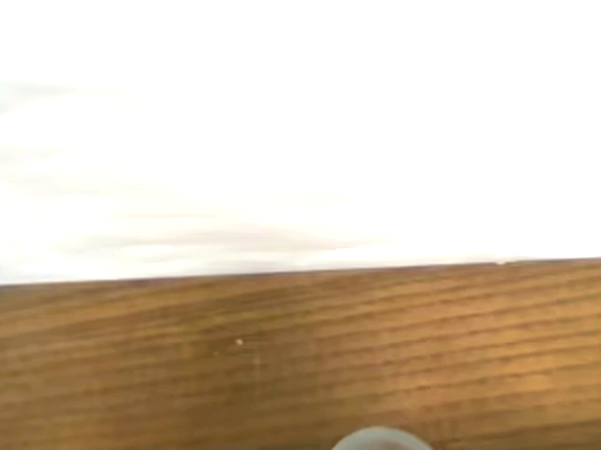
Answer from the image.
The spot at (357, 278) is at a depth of 27.7 cm.
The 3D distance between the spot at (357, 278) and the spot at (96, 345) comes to 11.0 cm.
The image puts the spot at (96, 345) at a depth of 25.9 cm.
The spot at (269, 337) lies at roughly 25.6 cm from the camera.
